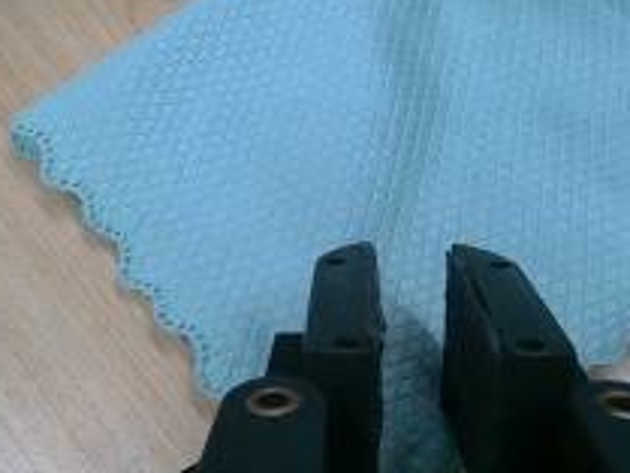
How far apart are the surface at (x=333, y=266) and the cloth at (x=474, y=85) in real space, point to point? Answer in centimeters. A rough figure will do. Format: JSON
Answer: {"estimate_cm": 7}
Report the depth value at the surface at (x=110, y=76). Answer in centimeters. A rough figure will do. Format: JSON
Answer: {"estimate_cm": 15}
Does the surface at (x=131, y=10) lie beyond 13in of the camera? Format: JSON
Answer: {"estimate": false}
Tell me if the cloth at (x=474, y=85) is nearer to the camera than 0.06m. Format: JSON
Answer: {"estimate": false}
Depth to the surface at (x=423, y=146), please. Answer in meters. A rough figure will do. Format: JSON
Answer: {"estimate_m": 0.13}
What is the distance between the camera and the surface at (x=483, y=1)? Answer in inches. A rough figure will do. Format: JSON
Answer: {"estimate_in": 6}
